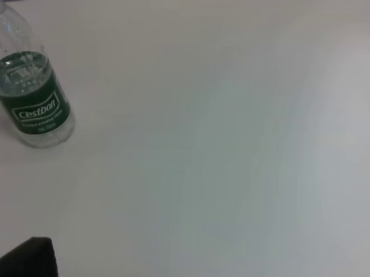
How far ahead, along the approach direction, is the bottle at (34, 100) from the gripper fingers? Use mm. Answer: 187 millimetres forward.
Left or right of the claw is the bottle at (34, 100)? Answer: For the bottle at (34, 100), it's left.
